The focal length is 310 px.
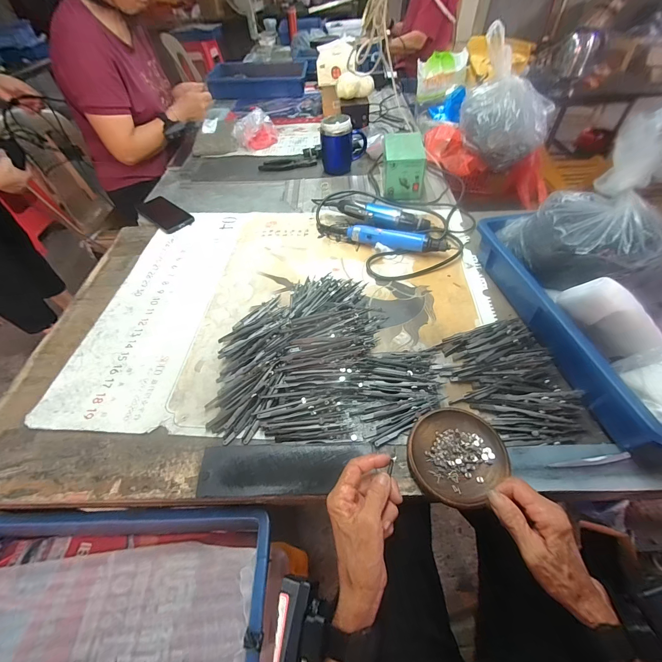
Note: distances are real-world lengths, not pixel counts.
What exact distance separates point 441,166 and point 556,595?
89.9cm

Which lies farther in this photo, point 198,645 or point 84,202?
point 84,202

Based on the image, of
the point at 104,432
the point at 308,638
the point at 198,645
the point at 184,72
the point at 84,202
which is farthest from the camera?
the point at 184,72

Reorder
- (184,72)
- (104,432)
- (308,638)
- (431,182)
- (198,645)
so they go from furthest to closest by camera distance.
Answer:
(184,72), (431,182), (104,432), (198,645), (308,638)

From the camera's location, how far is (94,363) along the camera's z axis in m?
0.516

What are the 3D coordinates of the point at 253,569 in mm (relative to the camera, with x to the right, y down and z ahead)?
(-91, 280, 369)

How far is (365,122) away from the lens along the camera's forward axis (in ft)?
3.333

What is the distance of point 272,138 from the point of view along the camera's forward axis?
1.017 meters

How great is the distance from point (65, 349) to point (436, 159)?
95.3cm

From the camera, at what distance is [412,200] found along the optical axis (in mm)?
786

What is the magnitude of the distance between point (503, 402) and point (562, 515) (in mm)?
152

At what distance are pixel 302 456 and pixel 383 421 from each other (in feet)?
0.384

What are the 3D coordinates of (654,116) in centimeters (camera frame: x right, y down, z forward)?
(37.6, -25.0, 36.6)

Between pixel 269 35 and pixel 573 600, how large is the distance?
286.2cm

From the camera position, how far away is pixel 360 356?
1.548ft

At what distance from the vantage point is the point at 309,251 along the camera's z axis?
2.235ft

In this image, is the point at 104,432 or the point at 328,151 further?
the point at 328,151

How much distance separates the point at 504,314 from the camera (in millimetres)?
545

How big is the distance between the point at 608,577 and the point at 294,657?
983 millimetres

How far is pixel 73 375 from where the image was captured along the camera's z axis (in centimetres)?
50.3

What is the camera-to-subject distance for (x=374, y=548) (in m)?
0.274

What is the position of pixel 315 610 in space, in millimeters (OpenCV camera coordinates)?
(-13, 233, 262)

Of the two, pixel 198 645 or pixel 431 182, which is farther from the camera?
pixel 431 182
